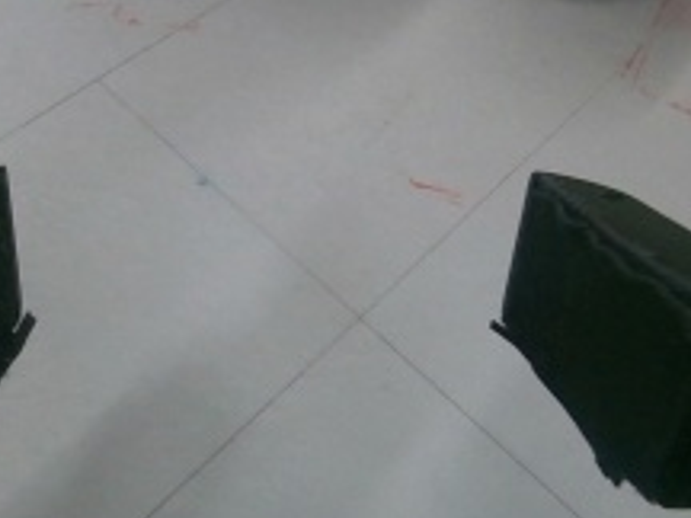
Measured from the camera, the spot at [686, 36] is 0.226 m away.
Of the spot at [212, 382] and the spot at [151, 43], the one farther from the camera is the spot at [151, 43].
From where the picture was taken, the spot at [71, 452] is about 0.128 m away.
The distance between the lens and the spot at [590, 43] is 0.218 m.
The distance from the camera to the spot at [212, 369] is 0.144 m.
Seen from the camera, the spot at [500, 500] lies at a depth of 0.144 m.
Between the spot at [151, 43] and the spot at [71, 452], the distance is 0.113 m.
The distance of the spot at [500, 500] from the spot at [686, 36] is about 0.155 m.
